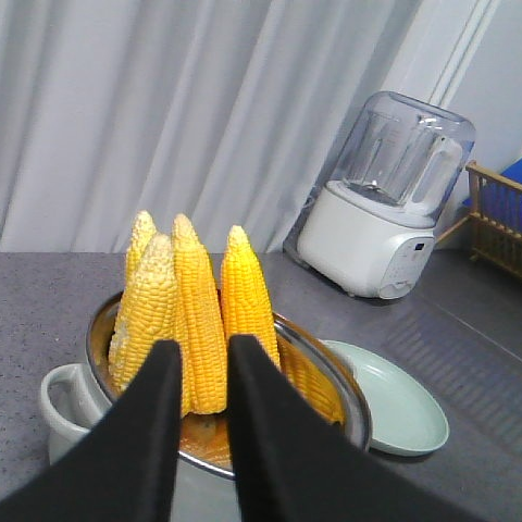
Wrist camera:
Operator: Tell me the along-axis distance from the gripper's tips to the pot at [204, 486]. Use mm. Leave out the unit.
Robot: 157
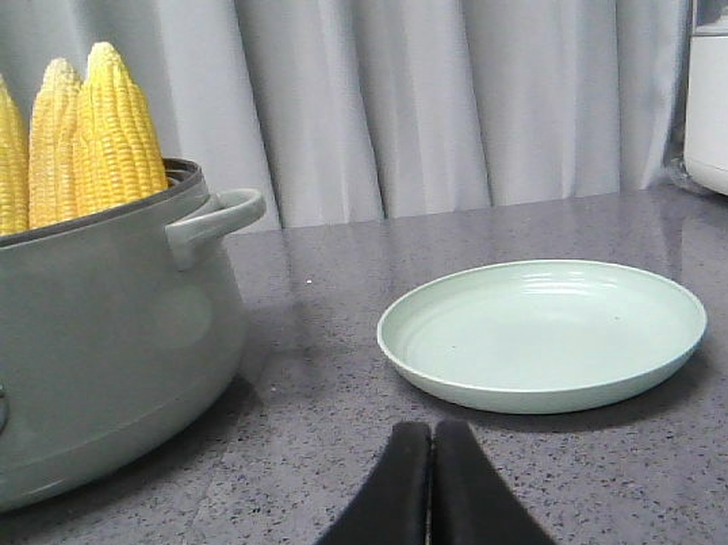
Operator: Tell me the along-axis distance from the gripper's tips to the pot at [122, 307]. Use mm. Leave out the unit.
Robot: 194
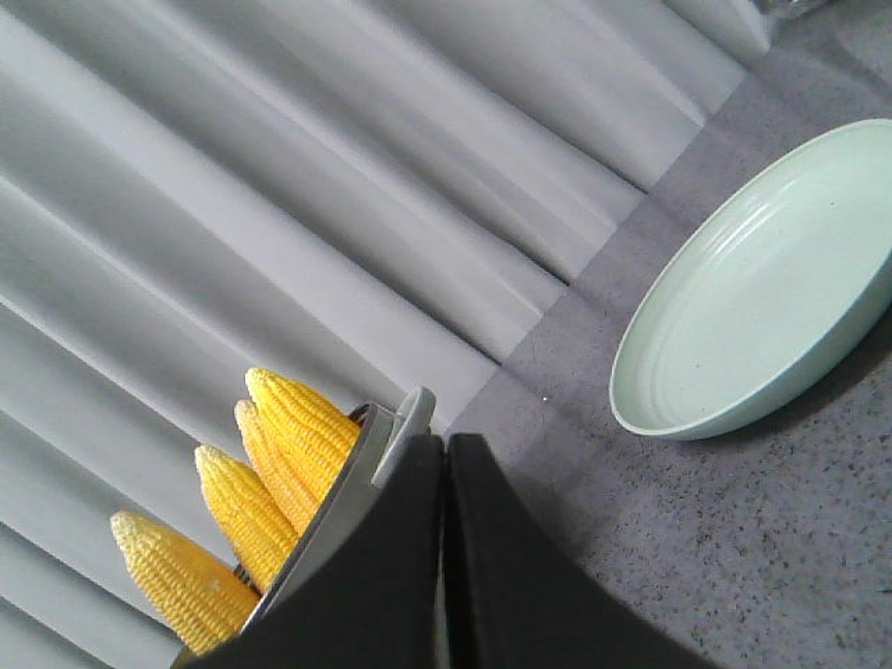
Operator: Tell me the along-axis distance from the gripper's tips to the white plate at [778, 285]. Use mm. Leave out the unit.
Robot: 246
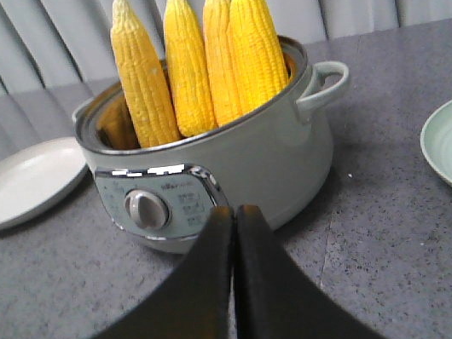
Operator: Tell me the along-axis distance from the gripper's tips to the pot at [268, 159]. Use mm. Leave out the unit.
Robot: 210
